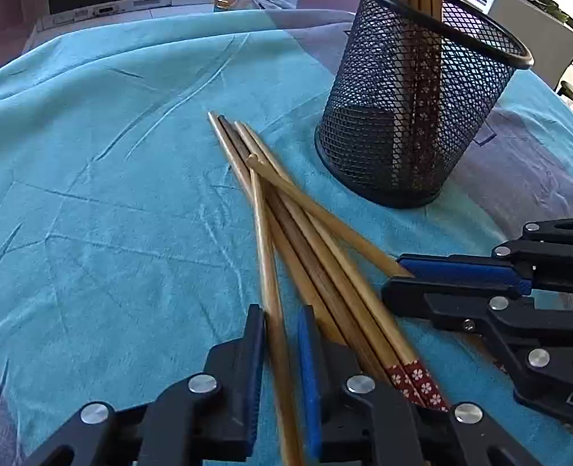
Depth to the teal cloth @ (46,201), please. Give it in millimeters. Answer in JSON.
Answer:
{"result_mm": 133}
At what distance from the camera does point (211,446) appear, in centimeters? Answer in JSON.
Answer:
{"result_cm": 6.4}
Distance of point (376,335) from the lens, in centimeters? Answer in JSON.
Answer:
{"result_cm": 12.4}
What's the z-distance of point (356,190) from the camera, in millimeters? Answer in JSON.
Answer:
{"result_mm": 171}
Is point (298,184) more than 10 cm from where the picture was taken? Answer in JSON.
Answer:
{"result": true}
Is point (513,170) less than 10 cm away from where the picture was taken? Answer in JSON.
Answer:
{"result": false}
